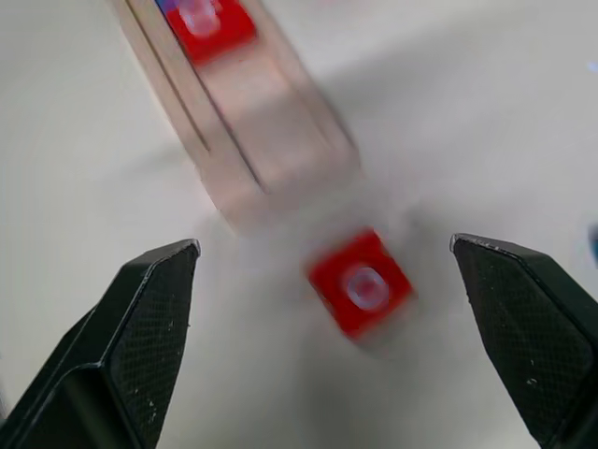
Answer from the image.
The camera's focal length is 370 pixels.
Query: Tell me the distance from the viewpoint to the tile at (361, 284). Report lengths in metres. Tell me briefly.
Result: The tile at (361, 284) lies at roughly 0.142 m from the camera.
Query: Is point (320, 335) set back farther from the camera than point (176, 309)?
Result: Yes
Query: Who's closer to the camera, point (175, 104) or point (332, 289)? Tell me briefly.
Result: Point (175, 104) and point (332, 289) differ in depth, and the closer of them is point (332, 289).
